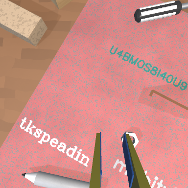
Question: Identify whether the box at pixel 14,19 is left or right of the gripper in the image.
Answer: Left.

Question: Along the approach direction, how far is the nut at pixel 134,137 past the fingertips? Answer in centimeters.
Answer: 4.5 centimeters.

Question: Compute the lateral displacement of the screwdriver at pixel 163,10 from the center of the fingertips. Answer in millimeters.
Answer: 76 millimeters to the right.

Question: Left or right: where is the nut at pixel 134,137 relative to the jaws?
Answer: Right.

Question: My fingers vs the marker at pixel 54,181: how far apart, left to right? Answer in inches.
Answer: 2.6 inches to the left.

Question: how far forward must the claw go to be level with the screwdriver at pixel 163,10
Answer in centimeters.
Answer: 14.1 centimeters.

